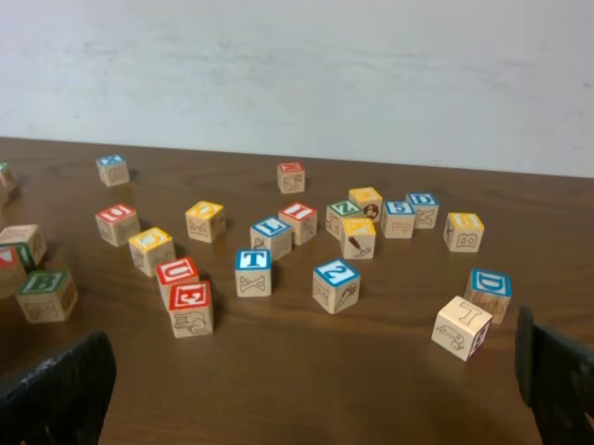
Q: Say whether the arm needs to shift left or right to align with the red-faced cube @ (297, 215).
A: left
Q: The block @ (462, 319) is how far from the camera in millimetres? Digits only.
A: 299
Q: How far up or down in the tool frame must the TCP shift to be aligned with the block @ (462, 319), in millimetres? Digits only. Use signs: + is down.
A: 120
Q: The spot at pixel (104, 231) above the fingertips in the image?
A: yes
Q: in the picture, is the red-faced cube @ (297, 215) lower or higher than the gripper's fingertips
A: higher
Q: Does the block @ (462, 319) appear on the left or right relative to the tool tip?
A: right
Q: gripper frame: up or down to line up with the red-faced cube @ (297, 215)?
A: down
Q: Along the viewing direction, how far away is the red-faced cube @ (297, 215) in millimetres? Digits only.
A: 415
